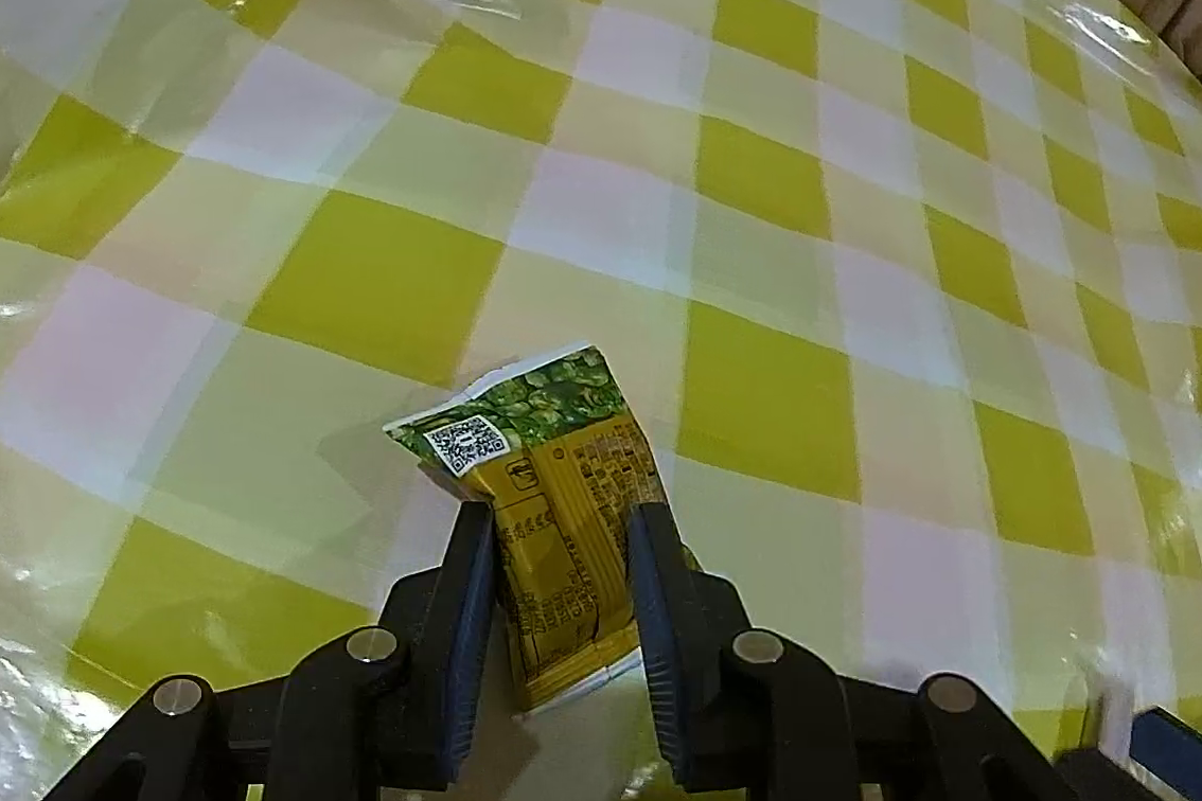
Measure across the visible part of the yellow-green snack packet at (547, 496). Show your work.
Physical size ≈ 6.3 cm
Endpoints: (485, 375), (627, 653)
Size in pixels = √((627 − 485)² + (653 − 375)²) = 312 px
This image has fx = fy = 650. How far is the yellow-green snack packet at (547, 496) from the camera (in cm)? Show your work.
Depth = focal length × physical size / size in pixels = 650 × 6.3 / 312 = 13.1 cm
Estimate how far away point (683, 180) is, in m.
0.231
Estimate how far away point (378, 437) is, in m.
0.142
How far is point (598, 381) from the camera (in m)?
0.138
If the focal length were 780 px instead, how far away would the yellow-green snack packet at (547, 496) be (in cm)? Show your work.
Depth = focal length × physical size / size in pixels = 780 × 6.3 / 312 = 15.8 cm
